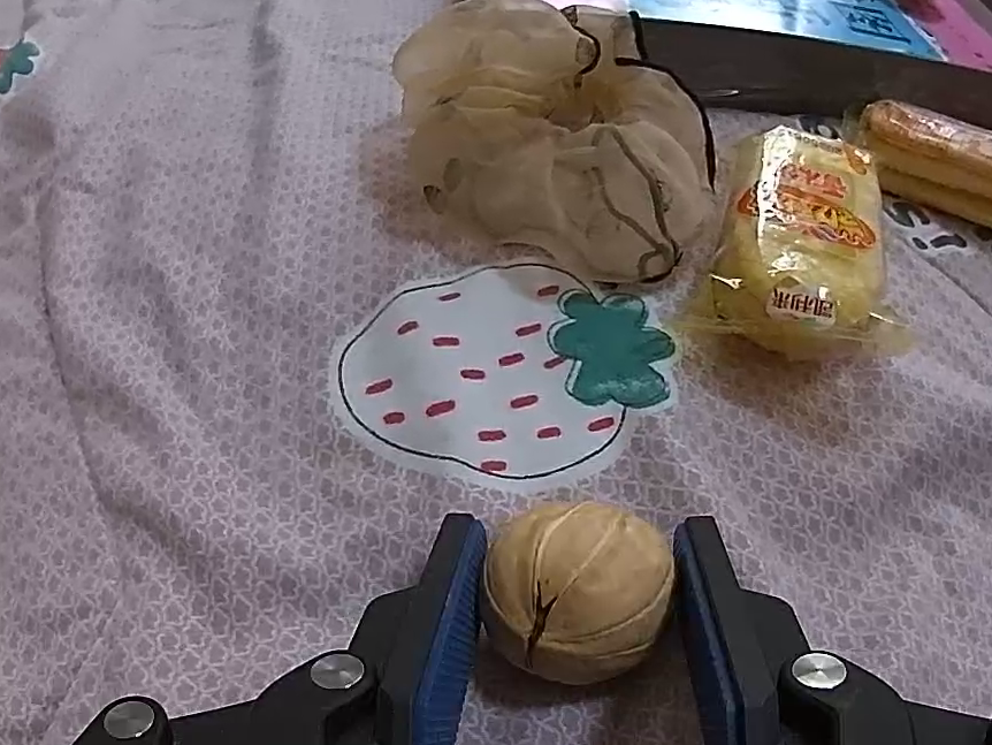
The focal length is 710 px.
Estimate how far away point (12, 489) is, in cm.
11.5
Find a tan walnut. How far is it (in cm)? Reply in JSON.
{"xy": [578, 591], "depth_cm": 10.2}
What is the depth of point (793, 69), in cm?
24.3
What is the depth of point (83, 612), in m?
0.103
